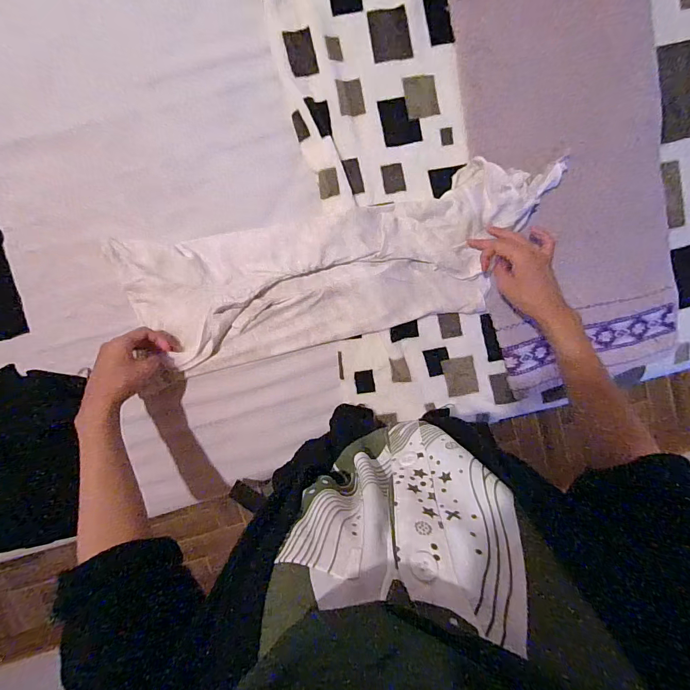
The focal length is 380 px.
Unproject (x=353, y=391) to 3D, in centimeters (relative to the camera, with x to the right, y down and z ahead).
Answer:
(1.2, 6.7, 54.9)

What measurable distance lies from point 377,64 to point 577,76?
265 mm

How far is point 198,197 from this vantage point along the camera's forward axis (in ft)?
1.643

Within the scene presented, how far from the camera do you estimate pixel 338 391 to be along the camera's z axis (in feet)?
1.806

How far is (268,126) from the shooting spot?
1.610 feet

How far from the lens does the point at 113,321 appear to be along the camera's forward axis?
1.687ft

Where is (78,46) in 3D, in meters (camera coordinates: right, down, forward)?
(-0.322, -0.360, 0.453)

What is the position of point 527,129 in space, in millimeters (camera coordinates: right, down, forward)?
(243, -287, 499)

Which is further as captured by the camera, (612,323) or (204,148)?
(612,323)

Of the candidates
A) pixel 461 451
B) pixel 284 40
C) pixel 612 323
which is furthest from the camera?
pixel 612 323

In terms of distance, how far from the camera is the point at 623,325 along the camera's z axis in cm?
55.1

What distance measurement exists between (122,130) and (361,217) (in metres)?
0.321

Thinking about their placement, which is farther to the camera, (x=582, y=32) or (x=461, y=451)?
(x=582, y=32)

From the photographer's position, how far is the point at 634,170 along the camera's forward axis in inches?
20.53

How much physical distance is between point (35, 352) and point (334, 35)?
1.898 feet

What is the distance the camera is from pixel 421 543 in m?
0.218

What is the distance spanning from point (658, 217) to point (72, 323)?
839mm

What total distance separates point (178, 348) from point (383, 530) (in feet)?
1.314

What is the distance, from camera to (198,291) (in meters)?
0.508

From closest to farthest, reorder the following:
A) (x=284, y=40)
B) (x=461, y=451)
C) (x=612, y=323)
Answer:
(x=461, y=451) < (x=284, y=40) < (x=612, y=323)

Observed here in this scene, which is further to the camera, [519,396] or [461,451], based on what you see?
[519,396]

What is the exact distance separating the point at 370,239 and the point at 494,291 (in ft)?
0.629

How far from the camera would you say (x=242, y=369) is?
1.764 ft
